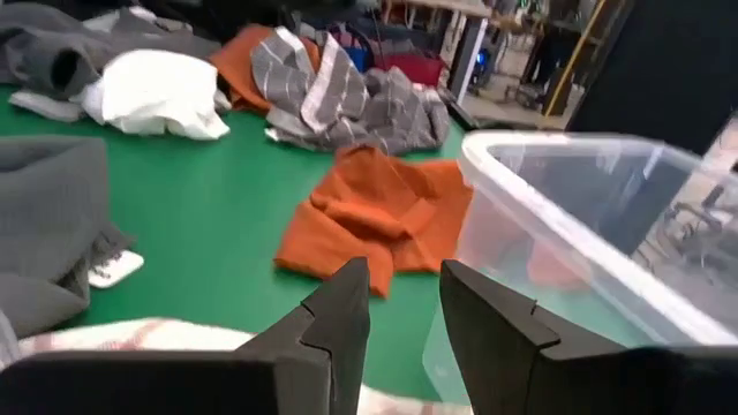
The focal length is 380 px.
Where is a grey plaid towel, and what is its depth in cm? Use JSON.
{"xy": [339, 108], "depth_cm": 50.5}
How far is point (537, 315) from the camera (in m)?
0.070
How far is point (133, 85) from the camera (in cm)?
40.4
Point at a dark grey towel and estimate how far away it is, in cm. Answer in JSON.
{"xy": [54, 52], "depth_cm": 37.9}
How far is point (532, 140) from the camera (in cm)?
22.0
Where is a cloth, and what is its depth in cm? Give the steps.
Pixel: (60, 236)
Endpoints: (65, 137), (65, 319)
Apparent span = 319 - 137 = 182 px
Real span ~ 11.6 cm
Depth = focal length * real span / apparent span = 380 * 11.6 / 182 = 24.2 cm
